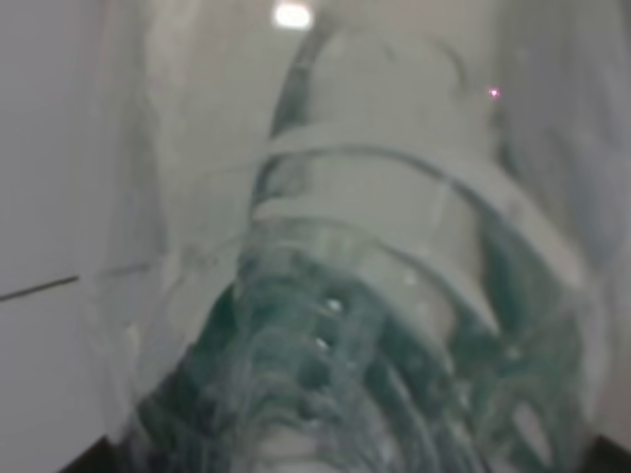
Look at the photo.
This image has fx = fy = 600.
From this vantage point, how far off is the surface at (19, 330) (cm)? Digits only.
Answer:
45.9
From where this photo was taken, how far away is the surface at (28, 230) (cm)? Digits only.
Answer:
45.4
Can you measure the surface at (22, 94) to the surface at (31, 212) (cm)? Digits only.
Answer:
8.6
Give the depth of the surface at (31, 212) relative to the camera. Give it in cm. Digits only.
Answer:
45.2
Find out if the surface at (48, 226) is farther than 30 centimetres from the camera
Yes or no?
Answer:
yes
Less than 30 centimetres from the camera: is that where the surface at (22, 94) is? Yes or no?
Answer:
no
